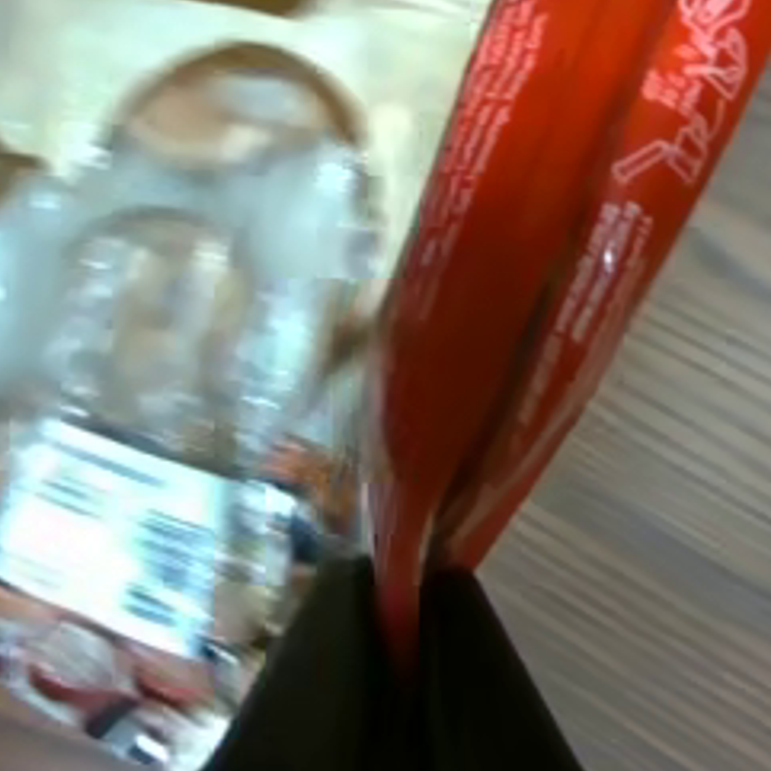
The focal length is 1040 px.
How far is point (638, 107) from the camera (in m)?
0.084
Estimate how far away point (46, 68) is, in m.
0.254
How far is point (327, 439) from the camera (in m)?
0.238
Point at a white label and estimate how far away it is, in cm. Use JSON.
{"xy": [110, 532], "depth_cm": 22.3}
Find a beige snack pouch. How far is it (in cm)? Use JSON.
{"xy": [46, 484], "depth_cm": 22.4}
